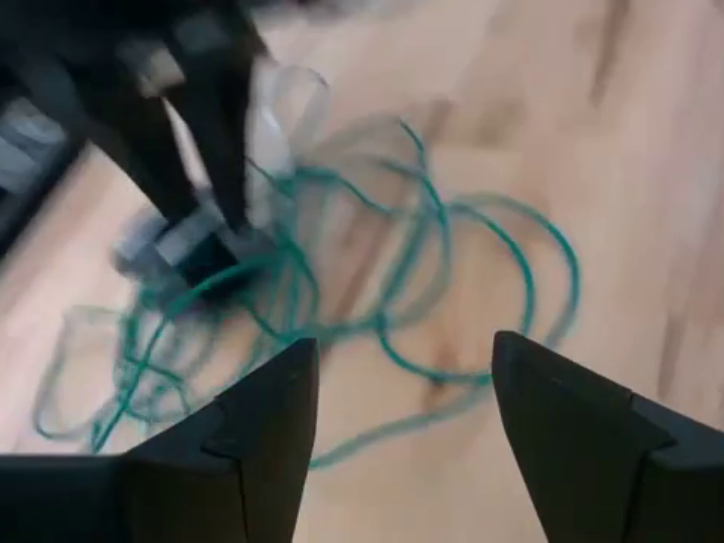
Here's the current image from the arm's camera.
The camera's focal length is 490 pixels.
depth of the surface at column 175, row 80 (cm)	18.4
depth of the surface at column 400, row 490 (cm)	16.8
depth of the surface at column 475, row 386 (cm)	17.4
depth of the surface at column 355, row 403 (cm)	19.3
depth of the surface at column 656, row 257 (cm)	16.8
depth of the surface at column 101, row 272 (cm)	33.2
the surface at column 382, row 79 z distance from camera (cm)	29.6
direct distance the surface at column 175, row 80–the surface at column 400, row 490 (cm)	17.1
